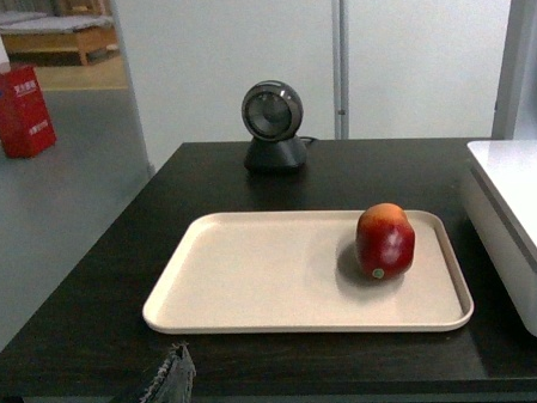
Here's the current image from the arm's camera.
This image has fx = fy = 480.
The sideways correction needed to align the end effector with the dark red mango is 3.7 cm to the right.
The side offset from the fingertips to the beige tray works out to 9.1 cm to the left.
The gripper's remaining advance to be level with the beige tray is 34.0 cm.
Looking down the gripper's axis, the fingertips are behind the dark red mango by 33.0 cm.
